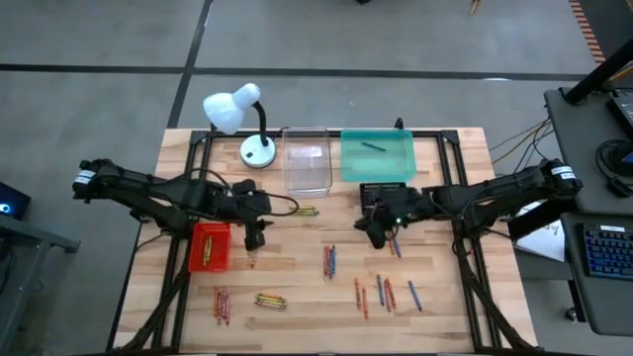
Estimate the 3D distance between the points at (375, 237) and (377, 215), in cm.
10.9
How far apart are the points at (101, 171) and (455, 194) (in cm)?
77.5
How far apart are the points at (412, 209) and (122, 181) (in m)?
0.622
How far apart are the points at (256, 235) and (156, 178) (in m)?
0.259
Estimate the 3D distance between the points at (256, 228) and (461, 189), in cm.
49.7
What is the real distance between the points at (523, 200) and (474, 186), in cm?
16.3
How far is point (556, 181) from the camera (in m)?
0.692
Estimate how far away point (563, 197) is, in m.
0.691
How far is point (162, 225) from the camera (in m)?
0.890
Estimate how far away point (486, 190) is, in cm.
70.3
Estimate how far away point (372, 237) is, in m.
0.761
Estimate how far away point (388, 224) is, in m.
0.805
